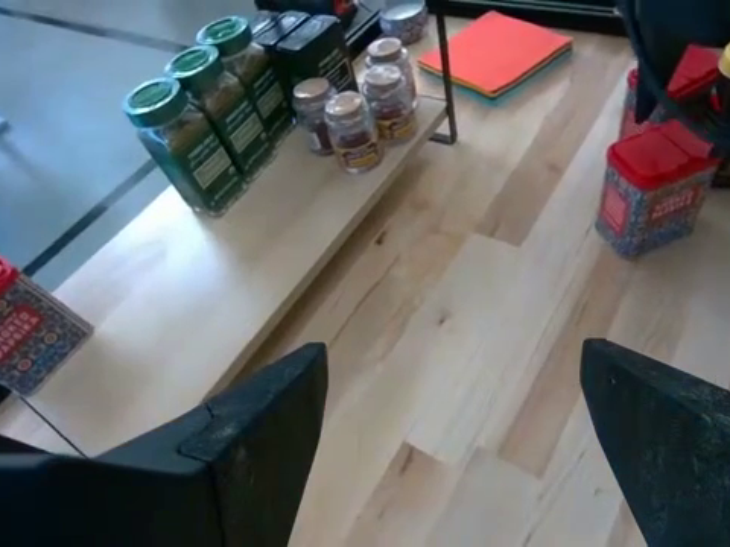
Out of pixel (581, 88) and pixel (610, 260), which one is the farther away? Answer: That's pixel (581, 88).
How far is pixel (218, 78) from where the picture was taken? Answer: Looks like 0.395 meters.
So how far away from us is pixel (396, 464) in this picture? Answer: Looks like 0.319 meters.
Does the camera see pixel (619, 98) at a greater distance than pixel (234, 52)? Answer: Yes
